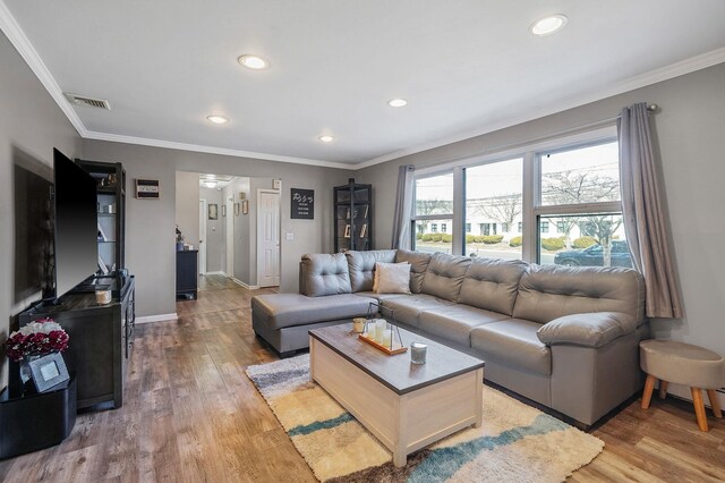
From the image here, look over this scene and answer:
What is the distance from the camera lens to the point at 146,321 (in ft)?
14.5

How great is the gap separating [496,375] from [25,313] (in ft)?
10.2

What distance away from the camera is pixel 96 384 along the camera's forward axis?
89.2 inches

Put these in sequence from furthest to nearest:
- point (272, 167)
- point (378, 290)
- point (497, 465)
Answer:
point (272, 167)
point (378, 290)
point (497, 465)

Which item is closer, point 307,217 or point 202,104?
point 202,104

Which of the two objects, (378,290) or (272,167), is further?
(272,167)

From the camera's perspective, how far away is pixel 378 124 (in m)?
3.73

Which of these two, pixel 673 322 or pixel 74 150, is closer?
pixel 673 322

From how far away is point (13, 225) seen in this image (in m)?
2.11

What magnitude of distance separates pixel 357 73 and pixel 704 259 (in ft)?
8.89

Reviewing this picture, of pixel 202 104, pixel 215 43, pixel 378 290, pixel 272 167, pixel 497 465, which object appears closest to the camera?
pixel 497 465

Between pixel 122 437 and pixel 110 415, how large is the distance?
1.09 feet

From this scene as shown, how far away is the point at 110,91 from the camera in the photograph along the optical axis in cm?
281

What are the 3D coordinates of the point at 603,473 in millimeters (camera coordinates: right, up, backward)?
(1184, -1140, -1699)

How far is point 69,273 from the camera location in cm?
236

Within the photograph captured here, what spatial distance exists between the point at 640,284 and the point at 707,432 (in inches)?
36.4

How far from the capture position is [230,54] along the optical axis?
7.38 ft

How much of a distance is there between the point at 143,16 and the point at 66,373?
6.86 ft

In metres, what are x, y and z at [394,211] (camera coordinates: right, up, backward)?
(0.48, 0.44, -5.09)

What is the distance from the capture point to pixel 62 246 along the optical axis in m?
2.24

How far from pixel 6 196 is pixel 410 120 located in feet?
10.5

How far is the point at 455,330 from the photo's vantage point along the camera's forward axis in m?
2.76

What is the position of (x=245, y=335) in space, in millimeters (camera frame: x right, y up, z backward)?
(-1334, -1063, -3930)
